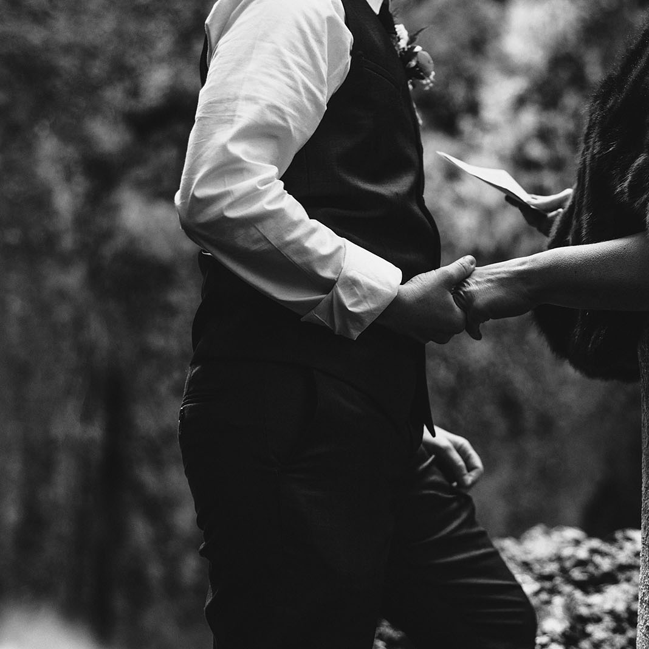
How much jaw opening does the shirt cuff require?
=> approx. 7 cm
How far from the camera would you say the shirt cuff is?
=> approx. 164 cm
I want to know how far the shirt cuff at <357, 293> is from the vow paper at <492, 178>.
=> approx. 40 cm
